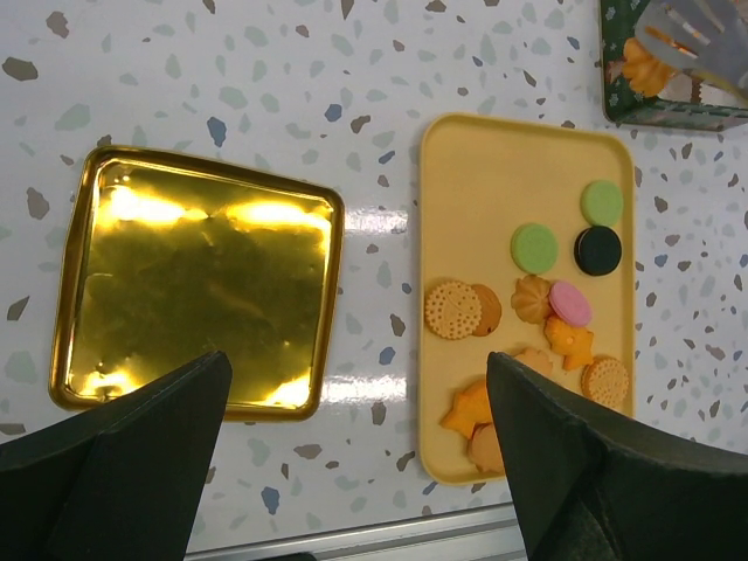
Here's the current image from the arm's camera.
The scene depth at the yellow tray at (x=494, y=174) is 15.6 inches.
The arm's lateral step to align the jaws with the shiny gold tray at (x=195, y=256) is 4.8 inches to the left.
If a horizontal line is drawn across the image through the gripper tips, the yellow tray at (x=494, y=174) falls above it.
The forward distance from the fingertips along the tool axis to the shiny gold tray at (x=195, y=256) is 5.8 inches.
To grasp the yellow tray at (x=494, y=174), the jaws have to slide right.
